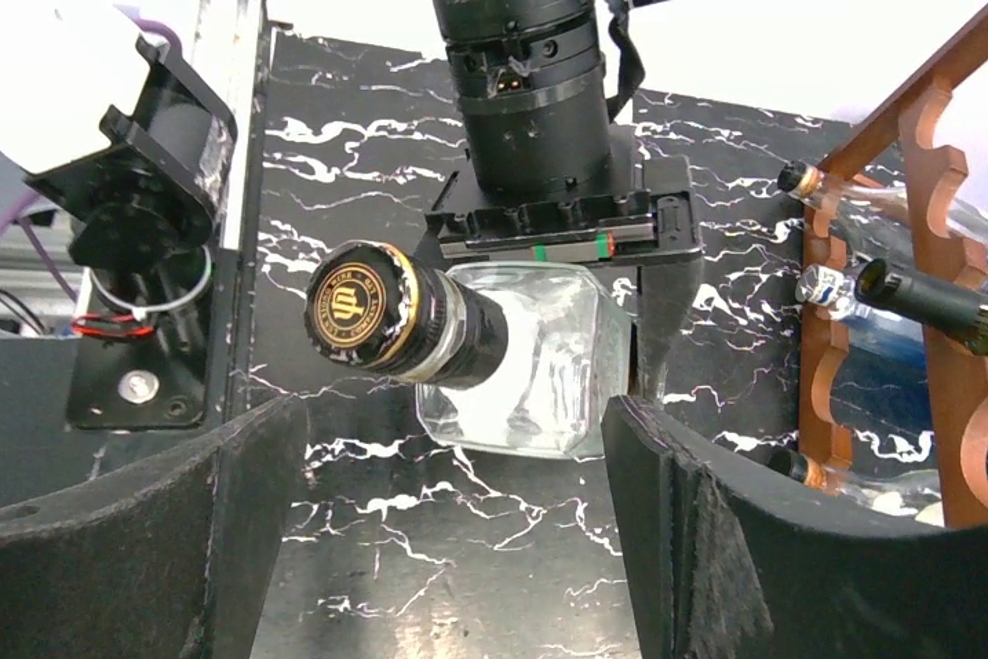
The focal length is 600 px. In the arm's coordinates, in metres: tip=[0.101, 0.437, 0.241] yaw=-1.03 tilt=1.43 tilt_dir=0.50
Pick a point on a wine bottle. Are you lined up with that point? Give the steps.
Wine bottle: at (505, 334)
Spot straight below the gripper: (368, 574)
Offset right in the picture: about 0.016 m
Offset up in the picture: about 0.029 m
Picture right, in the arm's axes = (cos(yaw), sin(yaw)) = (cos(-1.03), sin(-1.03)) = (0.515, -0.857)
Picture up, in the arm's axes = (-sin(yaw), cos(yaw)) = (0.857, 0.515)
Move = offset right * picture right + offset up * picture up = 0.016 * (0.515, -0.857) + 0.029 * (0.857, 0.515) = (0.033, 0.001) m
Target = tip + move = (0.101, 0.437) + (0.033, 0.001) = (0.134, 0.438) m
Length of the move = sqrt(0.033^2 + 0.001^2) = 0.033 m
Lined up (within 0.02 m)? 0.033 >= 0.02, so no
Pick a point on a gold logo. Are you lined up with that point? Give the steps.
Gold logo: at (350, 297)
Spot straight below the gripper: (368, 574)
Offset right in the picture: about -0.029 m
Offset up in the picture: about 0.010 m
Picture right, in the arm's axes = (cos(yaw), sin(yaw)) = (cos(-1.03), sin(-1.03)) = (0.515, -0.857)
Picture up, in the arm's axes = (-sin(yaw), cos(yaw)) = (0.857, 0.515)
Move = offset right * picture right + offset up * picture up = -0.029 * (0.515, -0.857) + 0.010 * (0.857, 0.515) = (-0.006, 0.030) m
Target = tip + move = (0.101, 0.437) + (-0.006, 0.030) = (0.095, 0.467) m
Length of the move = sqrt((-0.006)^2 + 0.030^2) = 0.031 m
Lined up (within 0.02 m)? 0.031 >= 0.02, so no
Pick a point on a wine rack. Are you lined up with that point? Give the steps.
Wine rack: at (970, 386)
Spot straight below the gripper: (368, 574)
Offset right in the picture: about 0.310 m
Offset up in the picture: about 0.083 m
Picture right, in the arm's axes = (cos(yaw), sin(yaw)) = (cos(-1.03), sin(-1.03)) = (0.515, -0.857)
Picture up, in the arm's axes = (-sin(yaw), cos(yaw)) = (0.857, 0.515)
Move = offset right * picture right + offset up * picture up = 0.310 * (0.515, -0.857) + 0.083 * (0.857, 0.515) = (0.231, -0.223) m
Target = tip + move = (0.101, 0.437) + (0.231, -0.223) = (0.332, 0.214) m
Length of the move = sqrt(0.231^2 + (-0.223)^2) = 0.321 m
Lined up (within 0.02 m)? 0.321 >= 0.02, so no
